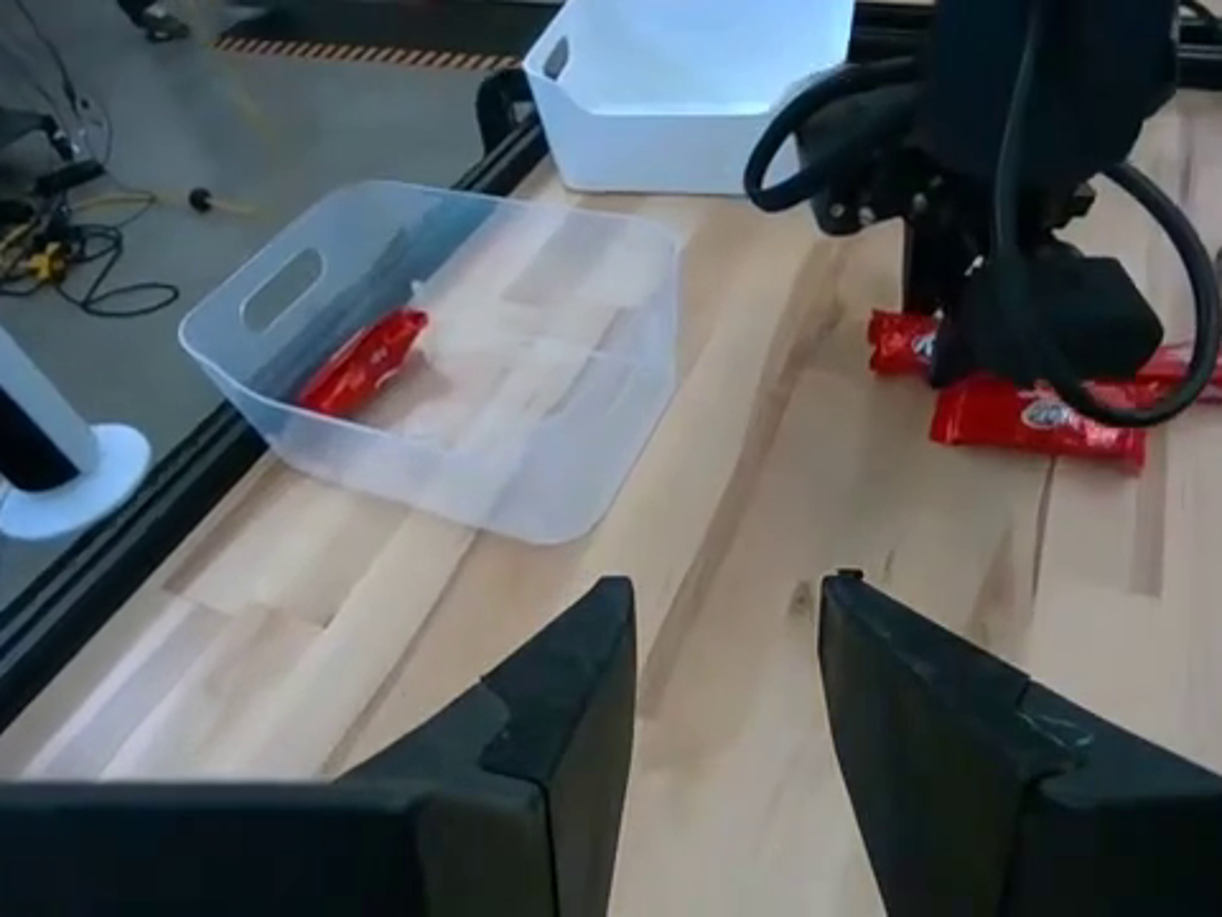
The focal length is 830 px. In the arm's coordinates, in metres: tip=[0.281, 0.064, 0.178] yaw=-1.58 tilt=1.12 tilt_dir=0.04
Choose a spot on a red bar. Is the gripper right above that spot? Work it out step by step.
Red bar: at (370, 357)
Spot straight below the gripper: below the image
Error right in the image ≈ -0.171 m
Error up in the image ≈ 0.269 m
Image right, in the arm's axes = (cos(yaw), sin(yaw)) = (cos(-1.58), sin(-1.58)) = (-0.009, -1.000)
Image up, in the arm's axes = (-sin(yaw), cos(yaw)) = (1.000, -0.009)
Move = error right × image right + error up × image up = -0.171 × (-0.009, -1.000) + 0.269 × (1.000, -0.009) = (0.271, 0.169) m
Target = tip + move = (0.281, 0.064) + (0.271, 0.169) = (0.552, 0.233) m
Distance to move = √(0.271² + 0.169²) = 0.319 m
Lined up (within 0.02 m)? 0.319 ≥ 0.02, so no
